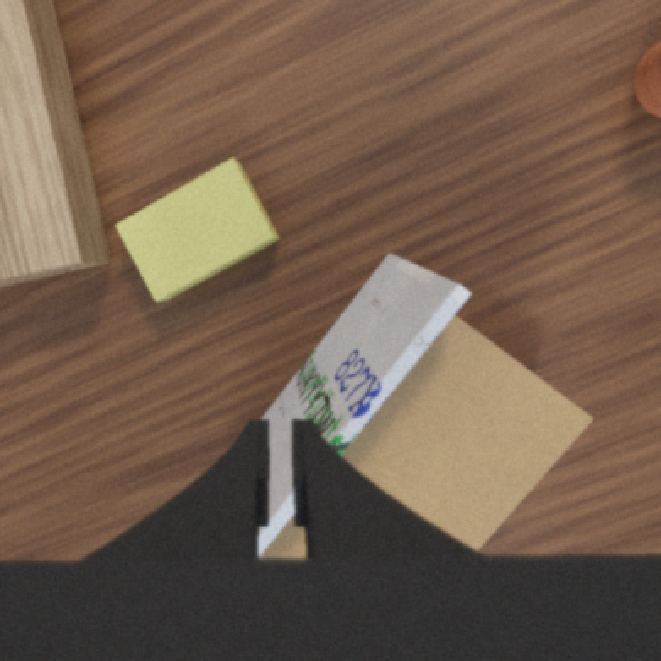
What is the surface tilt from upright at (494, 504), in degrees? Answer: 90 degrees.
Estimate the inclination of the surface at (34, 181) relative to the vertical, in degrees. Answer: 90 degrees.
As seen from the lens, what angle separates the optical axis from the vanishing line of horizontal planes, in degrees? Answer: 83 degrees.
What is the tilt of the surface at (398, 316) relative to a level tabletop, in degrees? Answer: 79 degrees.
